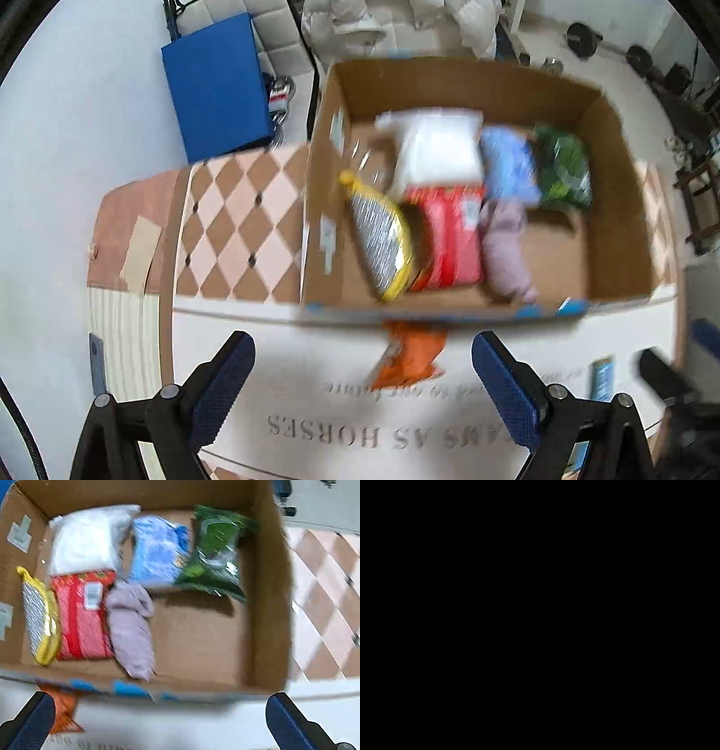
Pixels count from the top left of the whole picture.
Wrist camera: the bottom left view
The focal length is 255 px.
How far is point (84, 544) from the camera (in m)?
0.284
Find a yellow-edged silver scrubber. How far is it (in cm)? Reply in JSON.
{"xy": [38, 613], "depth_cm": 30.0}
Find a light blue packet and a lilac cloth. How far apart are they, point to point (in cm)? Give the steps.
Light blue packet: at (158, 551), depth ≈ 28.9 cm
Lilac cloth: at (130, 626), depth ≈ 27.2 cm
Difference in the image plane ≈ 9.0 cm
Depth difference = 28.9 - 27.2 = 1.7 cm
Total distance = √(difference in the image plane² + depth difference²) = √(9.0² + 1.7²) = 9.2 cm
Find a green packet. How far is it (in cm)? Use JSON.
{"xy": [215, 556], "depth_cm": 26.2}
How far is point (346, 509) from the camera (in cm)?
102.9
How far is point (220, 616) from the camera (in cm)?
29.7
